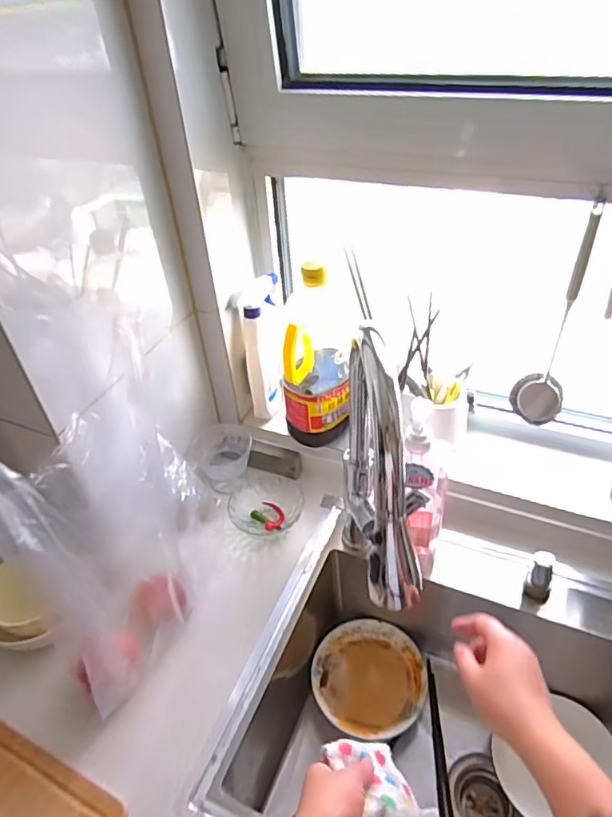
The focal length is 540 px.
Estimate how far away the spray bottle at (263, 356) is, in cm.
93.1
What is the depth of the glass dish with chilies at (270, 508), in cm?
87.9
